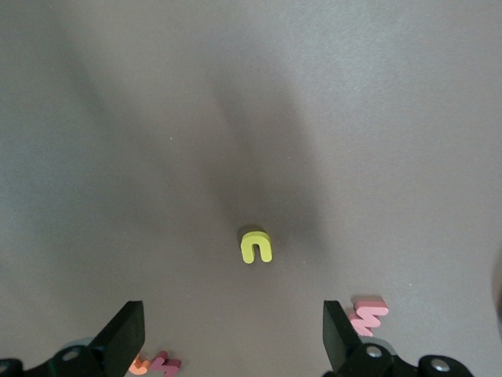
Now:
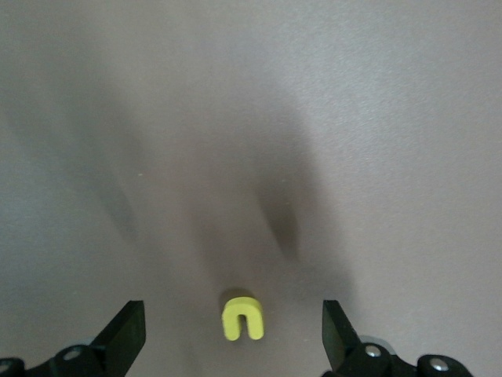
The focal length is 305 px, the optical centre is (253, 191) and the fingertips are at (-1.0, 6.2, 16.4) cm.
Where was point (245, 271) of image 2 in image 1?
[257, 211]
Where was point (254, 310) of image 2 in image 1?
[265, 240]
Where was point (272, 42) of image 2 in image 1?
[274, 25]
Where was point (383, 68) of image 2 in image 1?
[367, 45]
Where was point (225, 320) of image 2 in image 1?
[242, 248]
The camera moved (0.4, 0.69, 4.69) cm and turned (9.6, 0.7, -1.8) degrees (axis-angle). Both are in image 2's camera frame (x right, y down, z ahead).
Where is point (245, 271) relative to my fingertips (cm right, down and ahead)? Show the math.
Match in image 1: (257, 211)
Lens distortion: small
Without the rotation = (257, 211) rotated by (-9.6, -0.7, 1.8) degrees = (252, 263)
Parallax in y = 263 − 271 = -8 px, too small to triangulate
Estimated depth ≈ 17.9 cm
Right of the camera = (x − centre x) × depth ÷ focal length = (245 − 253) × 17.9 ÷ 305 = -0.5 cm
Down from the camera = (y − centre y) × depth ÷ focal length = (271 − 191) × 17.9 ÷ 305 = 4.7 cm
From the fingertips = (right, down, depth) − fingertips = (-0.5, 4.7, 17.9) − (-1.0, 6.2, 16.4) = (0.5, -1.5, 1.5) cm
Would the fingertips close on that exact spot? no
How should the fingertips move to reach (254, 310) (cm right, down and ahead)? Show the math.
Match in image 1: (265, 240)
Lens distortion: small
Without the rotation = (265, 240) rotated by (-9.6, -0.7, 1.8) degrees = (259, 295)
Parallax in y = 295 − 310 = -15 px
Pixels from centre = 295 − 191 = 104 px
Depth = (focal length × move down − pixels from centre × move ahead) ÷ parallax = (305 × 0.69 − 104 × 4.69) ÷ (-15) = (210.45 − 487.76) ÷ (-15) = -277.31 ÷ (-15) = 18.5 cm
Right of the camera = (x − centre x) × depth ÷ focal length = (254 − 253) × 18.5 ÷ 305 = 0.1 cm
Down from the camera = (y − centre y) × depth ÷ focal length = (310 − 191) × 18.5 ÷ 305 = 7.2 cm
From the fingertips = (right, down, depth) − fingertips = (0.1, 7.2, 18.5) − (-1.0, 6.2, 16.4) = (1.1, 1.0, 2.1) cm
Would the fingertips close on that exact spot? no
